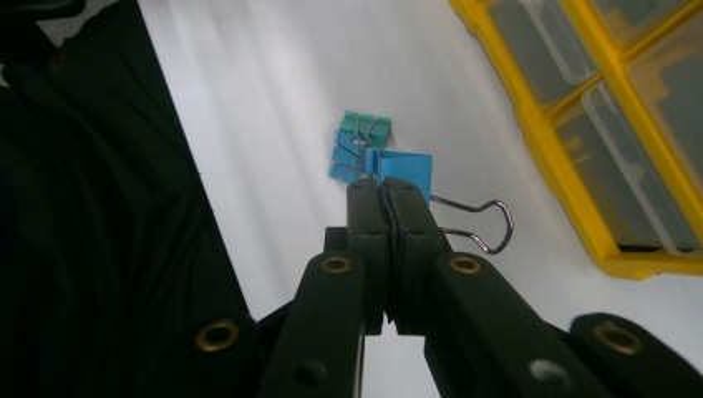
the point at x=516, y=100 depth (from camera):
31.0cm
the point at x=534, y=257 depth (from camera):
30.8cm
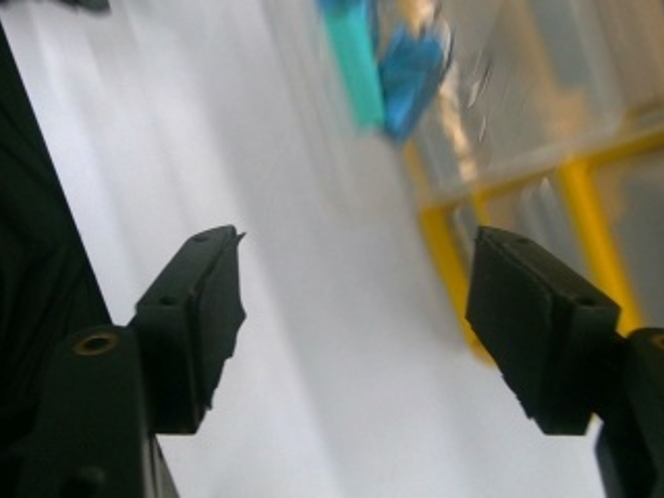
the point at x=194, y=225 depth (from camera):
39.2cm
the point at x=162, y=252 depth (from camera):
39.0cm
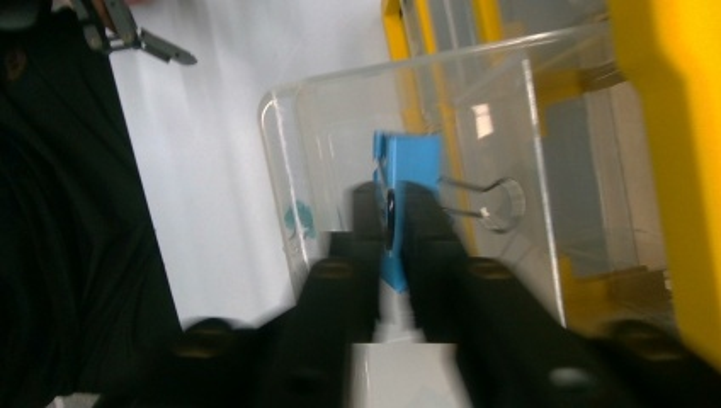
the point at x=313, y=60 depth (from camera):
38.5cm
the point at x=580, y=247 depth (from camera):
19.8cm
